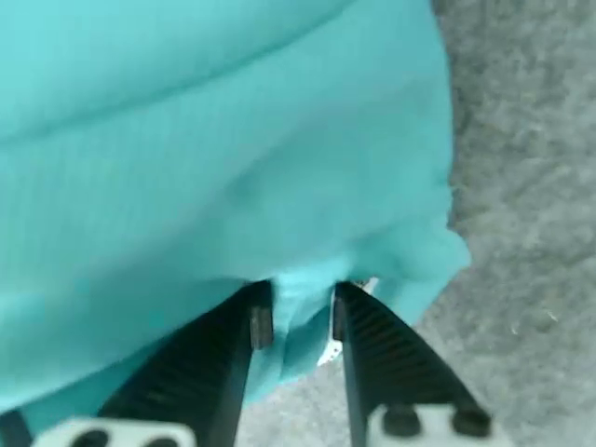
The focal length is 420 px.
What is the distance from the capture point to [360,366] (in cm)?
9.3

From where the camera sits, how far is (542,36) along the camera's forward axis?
0.092 metres

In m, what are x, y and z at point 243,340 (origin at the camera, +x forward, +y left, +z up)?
(0.109, 0.014, -0.030)

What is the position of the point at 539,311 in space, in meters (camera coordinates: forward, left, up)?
(0.136, -0.078, -0.028)

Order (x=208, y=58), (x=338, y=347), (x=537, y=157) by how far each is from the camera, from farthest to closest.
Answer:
(x=338, y=347) → (x=537, y=157) → (x=208, y=58)

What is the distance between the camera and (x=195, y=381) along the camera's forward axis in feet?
0.295

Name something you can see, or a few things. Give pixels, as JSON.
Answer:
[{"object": "teal shirt", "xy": [234, 140]}]

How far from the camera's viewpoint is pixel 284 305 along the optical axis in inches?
4.83

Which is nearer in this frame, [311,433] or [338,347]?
[338,347]

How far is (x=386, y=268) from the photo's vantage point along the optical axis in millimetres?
116

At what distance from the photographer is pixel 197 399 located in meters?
0.085

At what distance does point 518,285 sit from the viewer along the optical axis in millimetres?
129

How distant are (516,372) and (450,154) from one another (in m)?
0.095

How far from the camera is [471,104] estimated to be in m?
0.098

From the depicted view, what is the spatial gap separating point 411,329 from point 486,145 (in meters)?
0.049

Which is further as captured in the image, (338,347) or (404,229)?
(338,347)

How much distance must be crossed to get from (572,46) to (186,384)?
112 mm

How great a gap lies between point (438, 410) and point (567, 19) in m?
0.086
